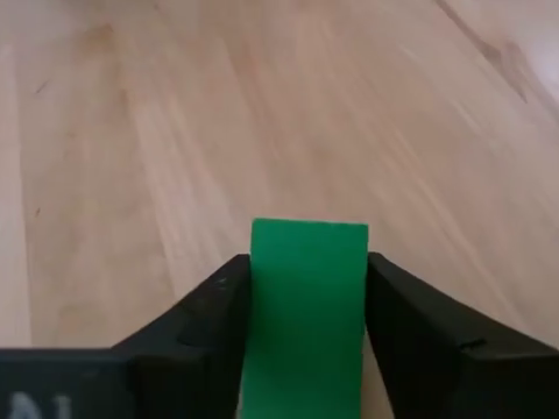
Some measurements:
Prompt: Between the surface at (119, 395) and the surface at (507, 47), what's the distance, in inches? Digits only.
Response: 7

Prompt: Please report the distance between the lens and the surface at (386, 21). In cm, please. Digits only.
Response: 16

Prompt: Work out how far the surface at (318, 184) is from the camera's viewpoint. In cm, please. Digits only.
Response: 13

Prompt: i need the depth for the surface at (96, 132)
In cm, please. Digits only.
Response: 15

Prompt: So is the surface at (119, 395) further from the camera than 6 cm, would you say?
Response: No.

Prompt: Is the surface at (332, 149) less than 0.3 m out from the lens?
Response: Yes.

